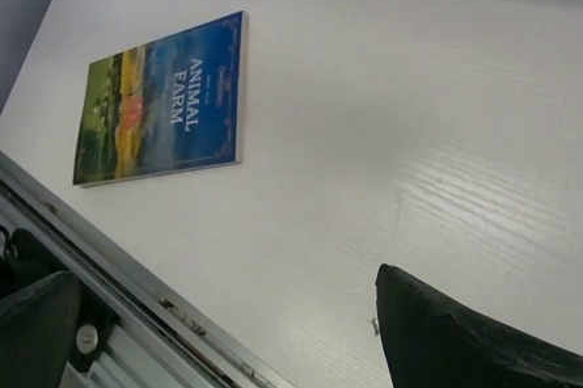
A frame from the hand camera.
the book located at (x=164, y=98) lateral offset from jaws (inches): left by 2.7
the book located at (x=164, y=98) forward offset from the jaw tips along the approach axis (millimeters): 320
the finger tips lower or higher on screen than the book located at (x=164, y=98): lower
